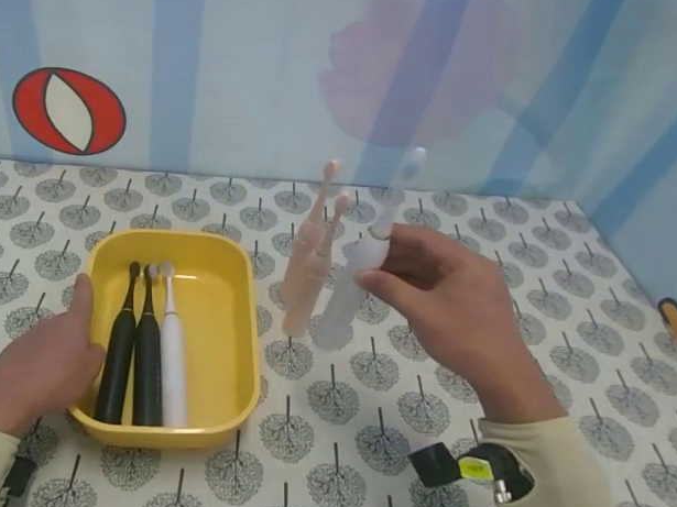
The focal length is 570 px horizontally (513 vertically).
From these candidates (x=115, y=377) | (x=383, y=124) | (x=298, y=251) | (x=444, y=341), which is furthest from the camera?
(x=383, y=124)

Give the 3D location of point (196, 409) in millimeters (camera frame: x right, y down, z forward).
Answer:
(-125, 154, 496)

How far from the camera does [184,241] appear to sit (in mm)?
611

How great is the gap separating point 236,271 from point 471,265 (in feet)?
0.968

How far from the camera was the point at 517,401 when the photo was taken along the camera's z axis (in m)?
0.395

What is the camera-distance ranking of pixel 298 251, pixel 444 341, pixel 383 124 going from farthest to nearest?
pixel 383 124
pixel 298 251
pixel 444 341

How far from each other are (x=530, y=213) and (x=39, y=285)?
67.0cm

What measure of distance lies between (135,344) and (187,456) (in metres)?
0.122

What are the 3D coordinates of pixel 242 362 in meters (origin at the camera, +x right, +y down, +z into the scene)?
(-0.093, 0.118, 0.549)

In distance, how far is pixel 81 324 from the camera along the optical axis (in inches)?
17.32

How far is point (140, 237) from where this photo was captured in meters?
0.586

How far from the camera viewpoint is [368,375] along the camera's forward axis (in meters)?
0.593

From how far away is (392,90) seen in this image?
0.719 m

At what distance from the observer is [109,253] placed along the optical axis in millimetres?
556

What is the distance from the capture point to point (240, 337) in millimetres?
571

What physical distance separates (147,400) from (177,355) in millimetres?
58

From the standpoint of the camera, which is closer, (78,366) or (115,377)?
(78,366)

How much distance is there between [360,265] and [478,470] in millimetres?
163

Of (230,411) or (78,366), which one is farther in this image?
(230,411)

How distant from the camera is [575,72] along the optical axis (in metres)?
0.736

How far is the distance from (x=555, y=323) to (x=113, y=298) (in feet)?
1.645

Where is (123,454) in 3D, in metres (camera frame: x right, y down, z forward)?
(-0.181, 0.189, 0.464)
